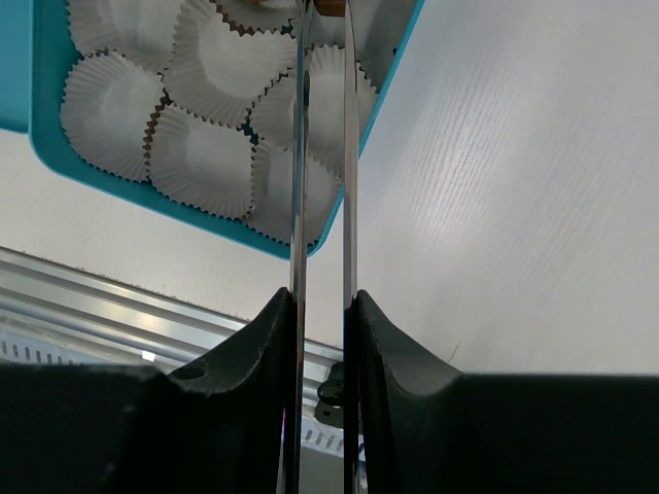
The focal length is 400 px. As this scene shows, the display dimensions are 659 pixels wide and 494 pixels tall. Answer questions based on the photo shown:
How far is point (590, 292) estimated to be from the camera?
29.8 cm

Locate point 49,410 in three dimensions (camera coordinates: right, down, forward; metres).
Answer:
(-0.023, 0.013, 0.032)

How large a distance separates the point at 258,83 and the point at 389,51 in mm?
76

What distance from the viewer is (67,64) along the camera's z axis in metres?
0.24

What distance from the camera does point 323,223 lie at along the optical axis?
0.837 feet

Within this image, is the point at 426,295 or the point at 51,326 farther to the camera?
the point at 51,326

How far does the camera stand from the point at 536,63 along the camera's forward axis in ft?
0.78

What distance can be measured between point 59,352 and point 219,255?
207mm

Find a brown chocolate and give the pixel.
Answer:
(330, 6)

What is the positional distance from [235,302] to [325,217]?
5.12 inches

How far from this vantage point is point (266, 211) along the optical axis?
0.27 metres

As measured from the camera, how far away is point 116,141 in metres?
0.28

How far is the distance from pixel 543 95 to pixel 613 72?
0.128 ft

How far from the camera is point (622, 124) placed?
9.72 inches

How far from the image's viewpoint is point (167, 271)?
33.1cm

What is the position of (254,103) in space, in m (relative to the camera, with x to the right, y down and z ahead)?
(-0.045, -0.085, 0.237)

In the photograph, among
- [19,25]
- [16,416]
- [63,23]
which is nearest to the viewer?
[16,416]

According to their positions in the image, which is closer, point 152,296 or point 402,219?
point 402,219
